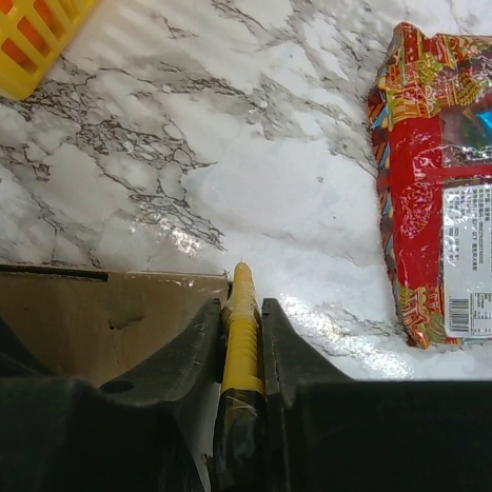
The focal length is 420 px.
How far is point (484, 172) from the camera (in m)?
0.253
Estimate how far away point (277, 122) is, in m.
0.285
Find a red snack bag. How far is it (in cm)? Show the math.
Position in the image: (483, 120)
Opposite edges: (481, 36), (481, 338)
Apparent span = 338 - 36 = 302 px
Actual span ≈ 19.6 cm
Depth = focal length × actual span / apparent span = 420 × 19.6 / 302 = 27.3 cm
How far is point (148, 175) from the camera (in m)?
0.275
